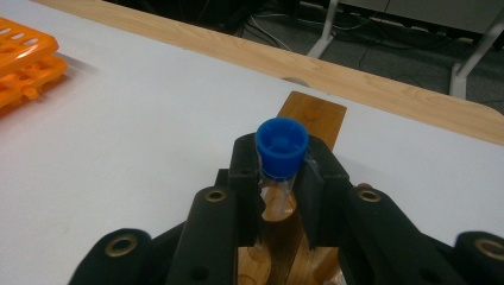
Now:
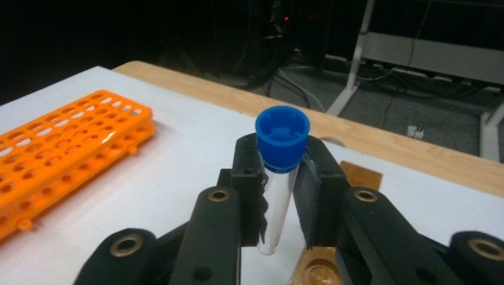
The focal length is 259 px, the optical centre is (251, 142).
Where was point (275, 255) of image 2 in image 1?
hidden
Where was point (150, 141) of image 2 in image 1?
[62, 84]
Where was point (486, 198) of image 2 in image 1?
[465, 141]
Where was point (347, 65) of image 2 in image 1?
[323, 13]
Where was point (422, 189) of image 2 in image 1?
[395, 133]
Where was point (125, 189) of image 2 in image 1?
[19, 144]
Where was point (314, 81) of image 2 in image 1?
[288, 30]
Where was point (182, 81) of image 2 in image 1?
[118, 14]
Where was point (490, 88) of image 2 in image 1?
[463, 39]
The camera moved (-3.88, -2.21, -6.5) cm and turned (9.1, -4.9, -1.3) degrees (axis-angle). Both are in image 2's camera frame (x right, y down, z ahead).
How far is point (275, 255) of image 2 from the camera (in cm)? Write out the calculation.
Same point in image 1: hidden, so can't triangulate
Depth by eye ≈ 24.9 cm
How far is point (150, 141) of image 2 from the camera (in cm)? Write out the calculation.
Same point in image 1: (62, 84)
Lens distortion: small
Corrected for the turn = (62, 84) rotated by (-9.1, 4.9, 1.3) degrees = (99, 124)
Shift in x = 99 - 150 = -51 px
Pixels from centre = 99 - 251 = -152 px
Depth = (focal length · move right - pixels from centre · move ahead) / shift = (259 · (-3.88) - (-152) · (-6.5)) / (-51) = (-1004.92 - 988) / (-51) = -1992.92 / (-51) = 39.1 cm
